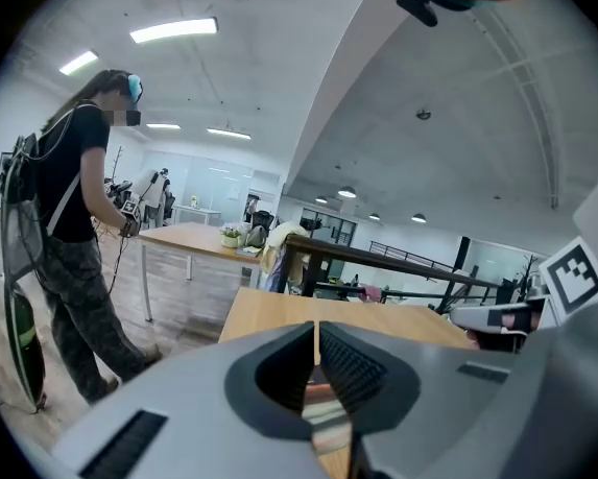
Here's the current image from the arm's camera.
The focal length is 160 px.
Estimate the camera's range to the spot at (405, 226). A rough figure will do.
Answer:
about 5.7m
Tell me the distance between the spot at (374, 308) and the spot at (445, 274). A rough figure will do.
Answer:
about 0.9m
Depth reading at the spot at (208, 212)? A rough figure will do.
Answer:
about 3.7m
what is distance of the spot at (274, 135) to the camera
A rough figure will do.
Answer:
about 4.2m
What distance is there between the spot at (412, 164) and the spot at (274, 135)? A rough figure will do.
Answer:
about 4.0m
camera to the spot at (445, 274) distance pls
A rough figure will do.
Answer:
about 1.0m
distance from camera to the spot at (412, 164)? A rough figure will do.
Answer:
about 3.4m
